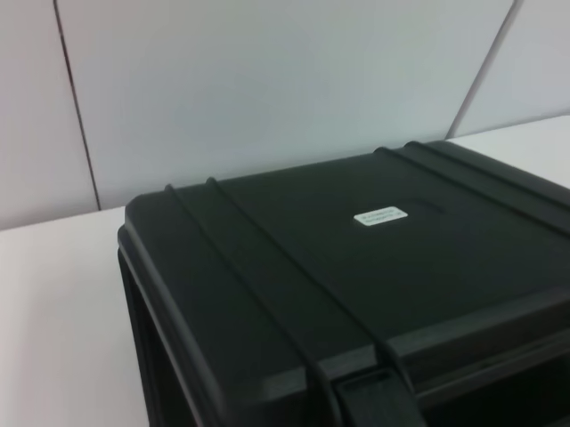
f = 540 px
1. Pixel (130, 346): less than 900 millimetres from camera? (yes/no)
Yes.
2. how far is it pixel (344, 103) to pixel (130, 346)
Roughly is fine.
Approx. 296 millimetres.
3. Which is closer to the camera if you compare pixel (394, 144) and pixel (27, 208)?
Pixel (27, 208).
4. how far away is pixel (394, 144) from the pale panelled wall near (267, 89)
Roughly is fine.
Approx. 192 millimetres.
